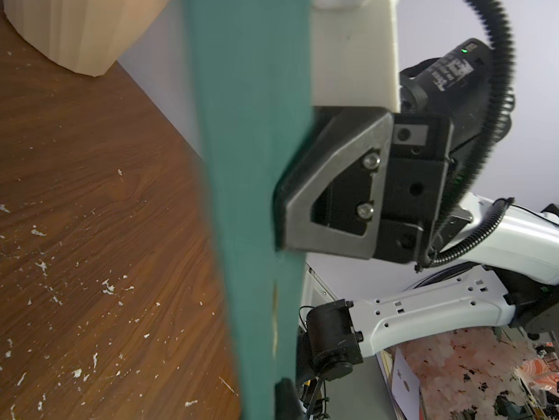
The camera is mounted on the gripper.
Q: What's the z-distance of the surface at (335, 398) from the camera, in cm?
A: About 54.6 cm.
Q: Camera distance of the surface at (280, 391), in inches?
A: Depth: 3.3 in.
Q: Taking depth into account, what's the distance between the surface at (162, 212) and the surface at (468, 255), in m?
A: Around 0.404 m.
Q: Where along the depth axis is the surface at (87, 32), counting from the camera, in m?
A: Approximately 0.420 m.
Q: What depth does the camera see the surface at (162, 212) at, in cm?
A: About 46.5 cm from the camera.
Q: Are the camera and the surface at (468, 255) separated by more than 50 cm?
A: No
